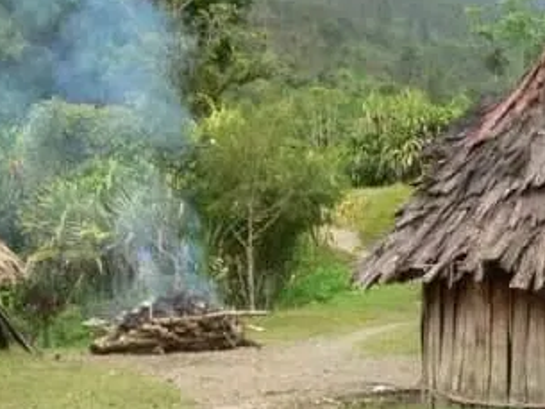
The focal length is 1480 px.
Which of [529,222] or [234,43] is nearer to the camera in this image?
[529,222]

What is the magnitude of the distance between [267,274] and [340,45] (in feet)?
136

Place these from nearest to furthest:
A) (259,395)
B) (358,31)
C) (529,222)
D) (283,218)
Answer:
(529,222) < (259,395) < (283,218) < (358,31)

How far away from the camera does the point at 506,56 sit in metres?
57.4

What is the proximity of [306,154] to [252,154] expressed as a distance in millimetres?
1554

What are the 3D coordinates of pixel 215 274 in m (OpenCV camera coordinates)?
(-1.14, 1.38, 29.45)

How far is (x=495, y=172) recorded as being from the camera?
13.3 m

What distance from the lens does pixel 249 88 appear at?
3554 centimetres

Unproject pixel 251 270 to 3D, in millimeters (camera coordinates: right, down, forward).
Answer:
(-425, 1301, 29283)

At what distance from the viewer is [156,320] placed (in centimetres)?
2186

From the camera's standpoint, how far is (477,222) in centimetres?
1296

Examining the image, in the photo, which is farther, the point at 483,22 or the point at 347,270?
the point at 483,22

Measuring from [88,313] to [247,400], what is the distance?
11.1 m

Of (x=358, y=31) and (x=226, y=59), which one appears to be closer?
(x=226, y=59)

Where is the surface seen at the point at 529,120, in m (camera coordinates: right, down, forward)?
(2.34, -0.77, 13.54)

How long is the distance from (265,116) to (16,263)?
9.67 metres

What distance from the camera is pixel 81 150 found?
29.4m

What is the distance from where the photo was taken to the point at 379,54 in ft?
238

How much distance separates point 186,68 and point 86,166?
7.19m

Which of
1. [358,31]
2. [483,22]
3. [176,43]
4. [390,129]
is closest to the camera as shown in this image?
[176,43]

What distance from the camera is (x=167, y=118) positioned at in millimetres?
29984

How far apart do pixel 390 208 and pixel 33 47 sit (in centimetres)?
1097

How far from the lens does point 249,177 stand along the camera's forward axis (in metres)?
28.5
